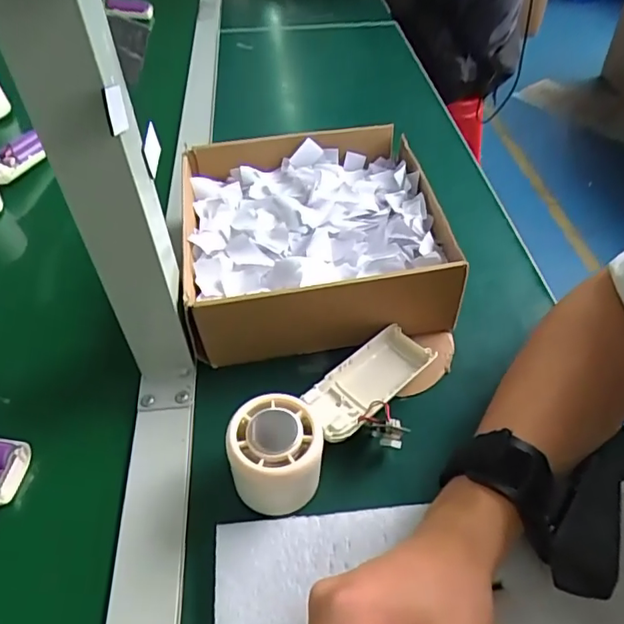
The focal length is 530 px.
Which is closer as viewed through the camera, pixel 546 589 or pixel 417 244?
pixel 546 589

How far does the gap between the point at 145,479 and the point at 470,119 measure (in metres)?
1.280

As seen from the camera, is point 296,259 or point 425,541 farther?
point 296,259

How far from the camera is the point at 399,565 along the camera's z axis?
0.253m

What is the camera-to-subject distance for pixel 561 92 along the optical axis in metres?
2.117

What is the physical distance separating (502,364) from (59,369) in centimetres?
60.6

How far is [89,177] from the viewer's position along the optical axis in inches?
10.82

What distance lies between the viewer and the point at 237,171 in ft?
1.609

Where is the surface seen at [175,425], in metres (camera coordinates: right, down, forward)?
(-0.097, 0.080, 0.379)

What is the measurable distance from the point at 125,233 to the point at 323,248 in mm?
159

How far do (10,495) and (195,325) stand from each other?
15.8 centimetres

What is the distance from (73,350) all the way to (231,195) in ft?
1.337

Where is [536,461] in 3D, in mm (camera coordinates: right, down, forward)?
(123, 82, 293)

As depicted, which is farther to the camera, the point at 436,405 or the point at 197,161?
the point at 197,161

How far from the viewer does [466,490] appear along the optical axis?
0.948 feet

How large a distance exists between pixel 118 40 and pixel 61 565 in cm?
37.9

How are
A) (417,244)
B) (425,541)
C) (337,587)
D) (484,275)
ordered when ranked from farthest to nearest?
1. (484,275)
2. (417,244)
3. (425,541)
4. (337,587)

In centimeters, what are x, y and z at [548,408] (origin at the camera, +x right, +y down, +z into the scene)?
(14.4, 5.9, 32.5)

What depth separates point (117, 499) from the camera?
43.9 cm

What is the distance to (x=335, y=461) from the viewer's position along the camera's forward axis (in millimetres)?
352

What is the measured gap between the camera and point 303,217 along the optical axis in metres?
0.436

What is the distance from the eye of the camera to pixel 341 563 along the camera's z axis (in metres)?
0.303

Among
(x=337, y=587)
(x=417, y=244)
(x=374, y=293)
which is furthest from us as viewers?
(x=417, y=244)
